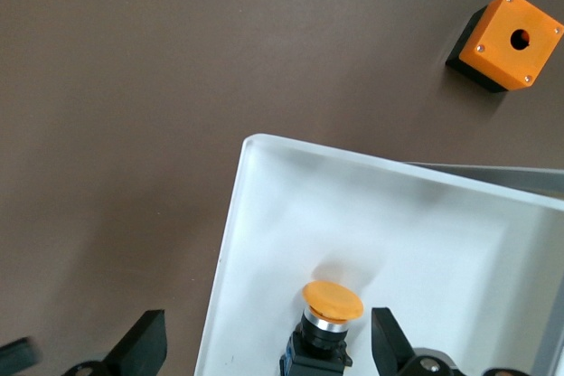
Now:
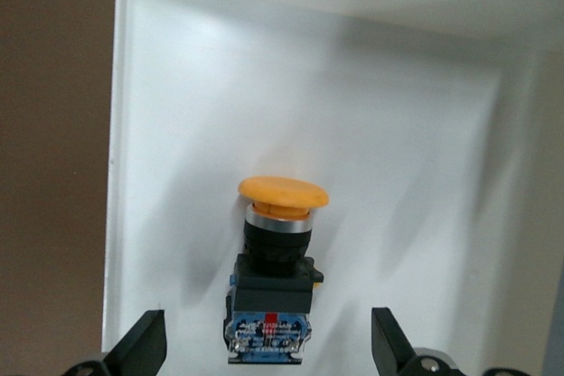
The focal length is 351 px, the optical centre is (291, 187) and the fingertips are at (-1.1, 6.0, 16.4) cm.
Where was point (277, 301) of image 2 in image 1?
[318, 375]
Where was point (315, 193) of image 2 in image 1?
[355, 308]
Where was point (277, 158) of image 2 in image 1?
[331, 270]
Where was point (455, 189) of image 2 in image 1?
[463, 304]
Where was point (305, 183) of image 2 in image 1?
[347, 288]
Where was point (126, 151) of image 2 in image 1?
[229, 251]
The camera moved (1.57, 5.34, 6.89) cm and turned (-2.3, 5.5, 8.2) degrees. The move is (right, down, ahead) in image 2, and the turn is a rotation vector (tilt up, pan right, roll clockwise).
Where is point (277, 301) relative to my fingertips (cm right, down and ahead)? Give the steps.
Match in image 1: (318, 375)
Lens distortion: small
Without the rotation = (318, 375) rotated by (2.3, -5.5, -8.2) degrees = (309, 353)
Parallax in y = 353 - 301 = 52 px
Pixels from centre = 353 - 187 = 166 px
Depth = (focal length · move down - pixels from centre · move ahead) / parallax = (351 · 5.34 - 166 · 6.89) / 52 = (1874.34 - 1143.74) / 52 = 730.6 / 52 = 14.1 cm
Right of the camera = (x - centre x) · depth / focal length = (277 - 291) · 14.1 / 351 = -0.6 cm
Down from the camera = (y - centre y) · depth / focal length = (301 - 187) · 14.1 / 351 = 4.6 cm
From the fingertips = (right, down, depth) - fingertips = (-0.6, 4.6, 14.1) - (-1.1, 6.0, 16.4) = (0.5, -1.4, -2.3) cm
Between the fingers? maybe
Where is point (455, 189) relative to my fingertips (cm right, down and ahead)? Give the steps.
Match in image 1: (463, 304)
Lens distortion: small
Without the rotation = (463, 304) rotated by (2.3, -5.5, -8.2) degrees = (434, 262)
Parallax in y = 262 - 189 = 73 px
Pixels from centre = 262 - 187 = 75 px
Depth = (focal length · move down - pixels from centre · move ahead) / parallax = (351 · 5.34 - 75 · 6.89) / 73 = (1874.34 - 516.75) / 73 = 1357.59 / 73 = 18.6 cm
Right of the camera = (x - centre x) · depth / focal length = (455 - 291) · 18.6 / 351 = 8.7 cm
Down from the camera = (y - centre y) · depth / focal length = (189 - 187) · 18.6 / 351 = 0.1 cm
From the fingertips = (right, down, depth) - fingertips = (8.7, 0.1, 18.6) - (-1.1, 6.0, 16.4) = (9.8, -5.9, 2.2) cm
Between the fingers? no
